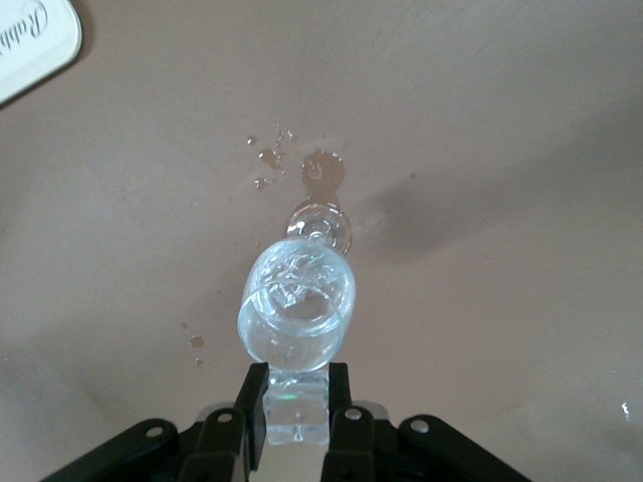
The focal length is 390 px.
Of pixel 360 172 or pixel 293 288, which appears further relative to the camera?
pixel 360 172

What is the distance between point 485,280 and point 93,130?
0.45 metres

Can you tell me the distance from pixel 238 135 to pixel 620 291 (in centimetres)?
43.4

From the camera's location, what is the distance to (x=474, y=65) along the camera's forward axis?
0.36 metres

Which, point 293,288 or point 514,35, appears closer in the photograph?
point 293,288

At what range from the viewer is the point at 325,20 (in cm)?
35.6

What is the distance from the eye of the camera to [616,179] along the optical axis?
0.38m

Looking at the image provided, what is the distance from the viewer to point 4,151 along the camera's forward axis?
42.3cm

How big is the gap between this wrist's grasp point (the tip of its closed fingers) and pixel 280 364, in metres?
0.08

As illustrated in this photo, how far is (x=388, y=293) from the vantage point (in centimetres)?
43.5

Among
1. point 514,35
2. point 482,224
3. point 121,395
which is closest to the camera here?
point 514,35

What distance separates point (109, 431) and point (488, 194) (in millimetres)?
581

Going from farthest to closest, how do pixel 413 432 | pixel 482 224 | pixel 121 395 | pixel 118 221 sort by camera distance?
pixel 121 395 → pixel 118 221 → pixel 482 224 → pixel 413 432

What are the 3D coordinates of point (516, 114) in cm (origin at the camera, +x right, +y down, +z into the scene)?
(18.3, -12.1, 36.6)

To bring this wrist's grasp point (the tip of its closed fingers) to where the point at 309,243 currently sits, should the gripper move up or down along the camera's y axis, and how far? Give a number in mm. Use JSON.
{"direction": "up", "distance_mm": 59}

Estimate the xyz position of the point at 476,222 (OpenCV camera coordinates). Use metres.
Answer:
(0.158, -0.021, 0.401)

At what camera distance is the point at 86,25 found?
37.5 centimetres

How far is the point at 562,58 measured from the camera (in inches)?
13.70

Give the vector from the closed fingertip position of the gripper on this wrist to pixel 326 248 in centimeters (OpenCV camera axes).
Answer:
(1.2, -5.5, 11.7)

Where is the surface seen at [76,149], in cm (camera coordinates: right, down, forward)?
(-26.6, -10.1, 41.5)

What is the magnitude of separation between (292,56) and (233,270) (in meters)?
0.23

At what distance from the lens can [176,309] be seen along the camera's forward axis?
0.47m

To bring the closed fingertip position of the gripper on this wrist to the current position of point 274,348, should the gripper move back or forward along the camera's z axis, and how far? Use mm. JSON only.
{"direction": "forward", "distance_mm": 85}

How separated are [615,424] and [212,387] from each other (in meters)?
0.49

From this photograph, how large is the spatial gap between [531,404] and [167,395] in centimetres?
45.8

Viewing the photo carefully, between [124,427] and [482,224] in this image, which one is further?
[124,427]

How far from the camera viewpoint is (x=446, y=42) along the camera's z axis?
1.157 feet
